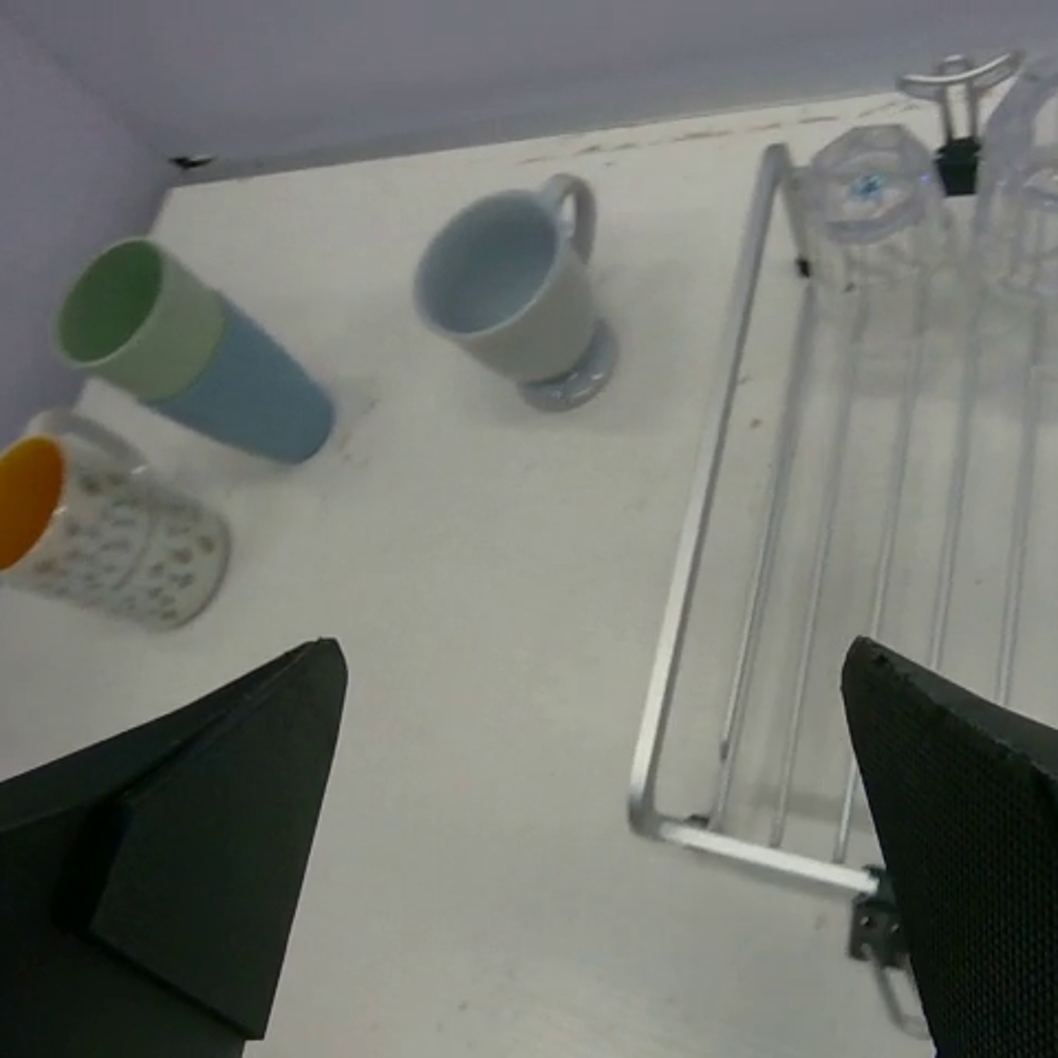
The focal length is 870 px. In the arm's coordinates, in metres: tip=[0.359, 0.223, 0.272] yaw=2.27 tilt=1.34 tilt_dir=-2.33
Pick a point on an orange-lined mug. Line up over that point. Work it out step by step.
Orange-lined mug: pixel (76, 523)
Spot straight below the gripper: (865, 822)
Offset right in the image ~ -0.371 m
Offset up in the image ~ 0.157 m
Image right, in the arm's axes = (cos(yaw), sin(yaw)) = (cos(2.27), sin(2.27)) = (-0.644, 0.765)
Image up, in the arm's axes = (-sin(yaw), cos(yaw)) = (-0.765, -0.644)
Move = offset right * image right + offset up * image up = -0.371 * (-0.644, 0.765) + 0.157 * (-0.765, -0.644) = (0.119, -0.385) m
New position = tip + move = (0.359, 0.223) + (0.119, -0.385) = (0.478, -0.162) m
Length of the move = sqrt(0.119**2 + (-0.385)**2) = 0.403 m
Lined up already (within 0.02 m)? 0.403 >= 0.02, so no
